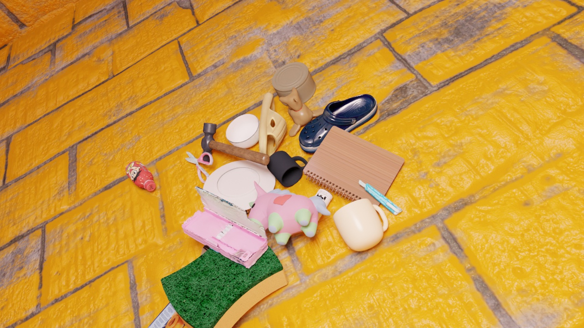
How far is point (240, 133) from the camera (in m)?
1.268
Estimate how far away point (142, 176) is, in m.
1.338
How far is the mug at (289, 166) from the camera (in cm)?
116.6
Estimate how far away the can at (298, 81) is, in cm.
134.1
